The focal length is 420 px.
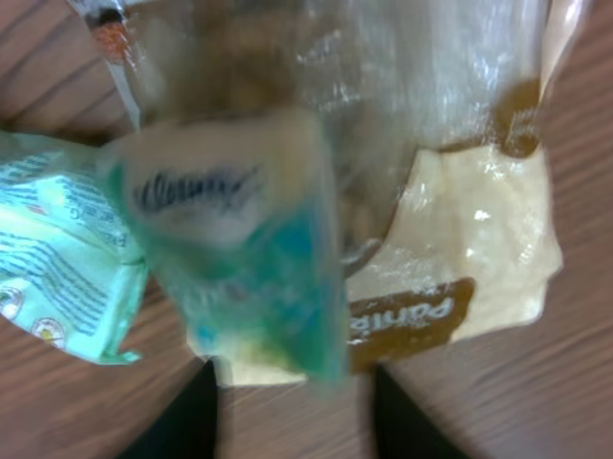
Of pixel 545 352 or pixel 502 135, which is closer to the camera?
pixel 502 135

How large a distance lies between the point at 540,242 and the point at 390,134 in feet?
0.242

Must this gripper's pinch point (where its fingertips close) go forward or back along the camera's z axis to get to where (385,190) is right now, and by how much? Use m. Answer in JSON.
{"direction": "forward", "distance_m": 0.031}

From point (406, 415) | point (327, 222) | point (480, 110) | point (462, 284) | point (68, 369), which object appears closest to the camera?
point (406, 415)

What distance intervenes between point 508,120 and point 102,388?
20.2 centimetres

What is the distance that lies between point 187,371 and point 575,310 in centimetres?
18.5

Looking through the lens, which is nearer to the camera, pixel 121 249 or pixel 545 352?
pixel 121 249

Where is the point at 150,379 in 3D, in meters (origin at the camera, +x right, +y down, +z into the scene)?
(-0.073, 0.070, 0.193)

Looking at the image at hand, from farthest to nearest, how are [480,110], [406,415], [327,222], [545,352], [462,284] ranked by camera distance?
1. [545,352]
2. [462,284]
3. [480,110]
4. [327,222]
5. [406,415]

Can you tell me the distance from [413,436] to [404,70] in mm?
91

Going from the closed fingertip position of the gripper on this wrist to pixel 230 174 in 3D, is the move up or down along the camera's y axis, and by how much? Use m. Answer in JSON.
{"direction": "up", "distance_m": 0.046}

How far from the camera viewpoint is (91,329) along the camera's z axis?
5.55 inches

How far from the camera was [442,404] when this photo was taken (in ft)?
0.722

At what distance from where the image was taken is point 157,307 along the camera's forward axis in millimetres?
175

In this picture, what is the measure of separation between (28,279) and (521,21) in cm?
16.7

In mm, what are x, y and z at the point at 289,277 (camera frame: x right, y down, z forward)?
(-4, 11, 98)

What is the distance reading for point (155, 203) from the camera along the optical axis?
91mm

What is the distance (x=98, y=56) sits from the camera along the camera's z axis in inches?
5.00

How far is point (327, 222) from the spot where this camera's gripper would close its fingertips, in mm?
37

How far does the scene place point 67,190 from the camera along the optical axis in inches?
4.58

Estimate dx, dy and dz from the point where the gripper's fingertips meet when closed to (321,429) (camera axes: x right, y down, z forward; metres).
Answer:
(0.008, 0.072, 0.126)

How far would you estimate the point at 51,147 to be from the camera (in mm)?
120

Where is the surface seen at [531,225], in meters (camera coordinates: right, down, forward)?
(0.077, -0.002, 0.142)

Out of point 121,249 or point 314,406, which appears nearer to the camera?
point 121,249

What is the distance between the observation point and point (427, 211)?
0.131 metres

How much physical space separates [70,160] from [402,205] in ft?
0.324

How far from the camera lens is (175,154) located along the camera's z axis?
0.091 meters
